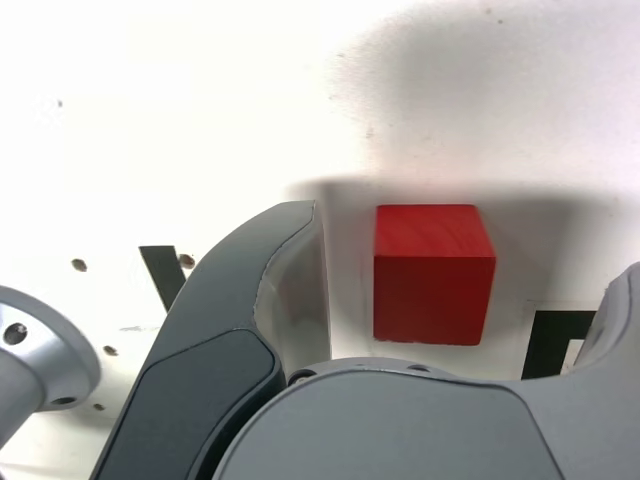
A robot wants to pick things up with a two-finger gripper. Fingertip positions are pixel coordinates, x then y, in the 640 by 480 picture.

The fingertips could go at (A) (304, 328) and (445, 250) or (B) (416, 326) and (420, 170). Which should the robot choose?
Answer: B

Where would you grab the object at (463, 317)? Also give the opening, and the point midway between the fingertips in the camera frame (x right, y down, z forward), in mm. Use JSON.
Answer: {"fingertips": [[346, 252], [503, 261]], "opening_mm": 63, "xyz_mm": [43, 7, 159]}

